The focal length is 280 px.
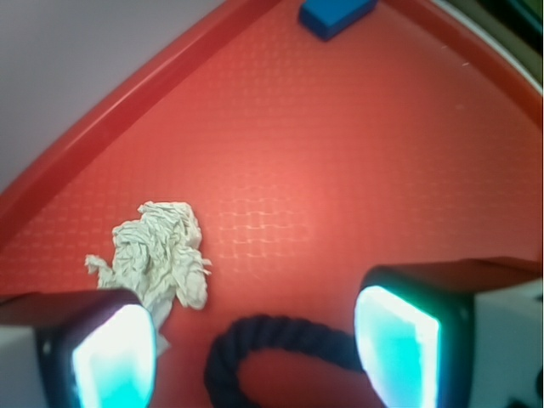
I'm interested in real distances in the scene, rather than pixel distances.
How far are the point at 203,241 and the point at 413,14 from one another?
0.770ft

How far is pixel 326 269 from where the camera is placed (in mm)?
164

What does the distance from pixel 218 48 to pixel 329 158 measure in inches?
4.43

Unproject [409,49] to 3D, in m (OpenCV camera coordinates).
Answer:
(0.113, -0.119, 0.201)

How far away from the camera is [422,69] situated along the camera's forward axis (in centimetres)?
19.7

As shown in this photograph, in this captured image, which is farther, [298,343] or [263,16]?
[263,16]

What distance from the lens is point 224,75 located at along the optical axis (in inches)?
7.60

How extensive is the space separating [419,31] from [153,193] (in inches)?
9.15

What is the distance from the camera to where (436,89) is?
19.3 cm

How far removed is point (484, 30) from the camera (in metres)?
0.200

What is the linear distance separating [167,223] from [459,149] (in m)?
0.195

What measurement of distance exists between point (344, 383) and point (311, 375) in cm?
1.9

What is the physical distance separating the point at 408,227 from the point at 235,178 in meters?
0.112

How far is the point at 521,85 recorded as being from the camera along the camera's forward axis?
0.187 meters

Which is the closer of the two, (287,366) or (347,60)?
(287,366)

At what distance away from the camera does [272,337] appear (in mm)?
148

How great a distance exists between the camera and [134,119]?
184mm

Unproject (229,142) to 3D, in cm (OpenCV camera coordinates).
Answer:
(-1.9, -4.3, 18.2)

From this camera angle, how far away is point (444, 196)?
17.5 centimetres

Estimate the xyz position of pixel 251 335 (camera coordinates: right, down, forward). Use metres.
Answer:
(-0.004, 0.067, 0.147)
